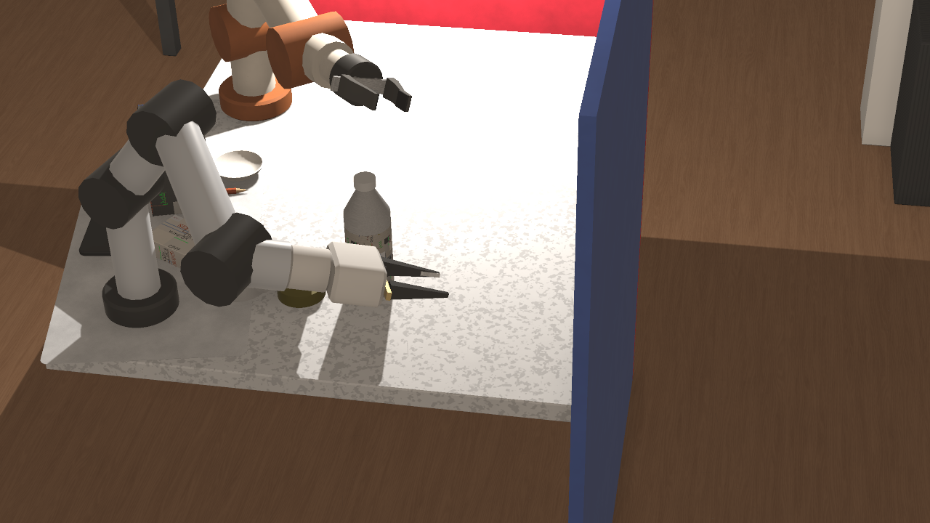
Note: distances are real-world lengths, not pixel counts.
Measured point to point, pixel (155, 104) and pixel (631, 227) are 1.0 metres apart.
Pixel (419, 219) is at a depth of 2.4 metres.
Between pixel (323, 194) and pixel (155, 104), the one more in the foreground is pixel (155, 104).
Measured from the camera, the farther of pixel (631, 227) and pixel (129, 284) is pixel (631, 227).
